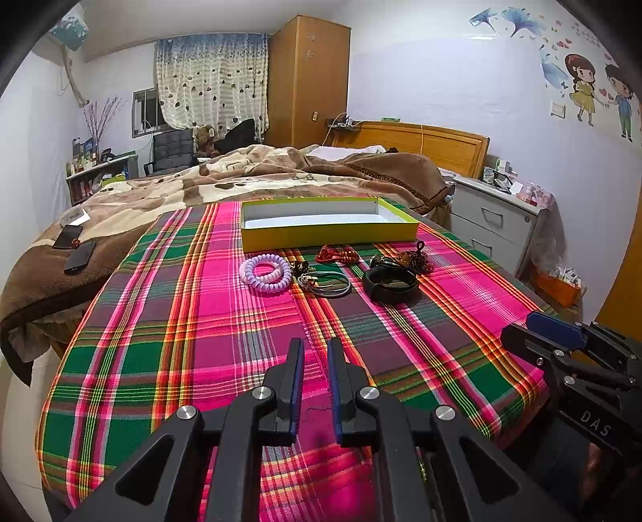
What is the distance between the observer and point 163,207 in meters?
0.679

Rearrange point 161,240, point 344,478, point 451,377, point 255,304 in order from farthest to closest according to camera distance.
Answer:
point 161,240, point 255,304, point 451,377, point 344,478

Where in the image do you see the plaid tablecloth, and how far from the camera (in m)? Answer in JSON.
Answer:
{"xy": [241, 329], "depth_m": 0.204}

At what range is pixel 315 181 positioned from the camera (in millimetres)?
1077

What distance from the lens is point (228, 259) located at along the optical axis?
30.5 cm

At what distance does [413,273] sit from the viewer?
0.273 metres

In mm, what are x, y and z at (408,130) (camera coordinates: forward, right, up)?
(1388, 623, 1034)

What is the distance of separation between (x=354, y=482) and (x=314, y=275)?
0.715ft

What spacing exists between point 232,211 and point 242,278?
27.6 centimetres

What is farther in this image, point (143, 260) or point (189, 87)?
point (189, 87)

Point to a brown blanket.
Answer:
(241,177)

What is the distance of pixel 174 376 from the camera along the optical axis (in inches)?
6.05

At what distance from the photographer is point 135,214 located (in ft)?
2.028

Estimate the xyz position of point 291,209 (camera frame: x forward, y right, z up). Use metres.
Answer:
(0.457, -0.052, 0.137)

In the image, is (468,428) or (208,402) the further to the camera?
(208,402)

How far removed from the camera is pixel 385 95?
59.39 inches

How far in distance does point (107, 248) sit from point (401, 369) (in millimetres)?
685

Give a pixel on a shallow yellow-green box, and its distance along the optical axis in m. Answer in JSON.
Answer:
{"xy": [329, 233], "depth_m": 0.343}

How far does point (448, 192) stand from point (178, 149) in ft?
8.053

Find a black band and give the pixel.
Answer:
(389,283)

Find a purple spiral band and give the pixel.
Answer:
[265,273]

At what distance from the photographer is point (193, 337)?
190 millimetres
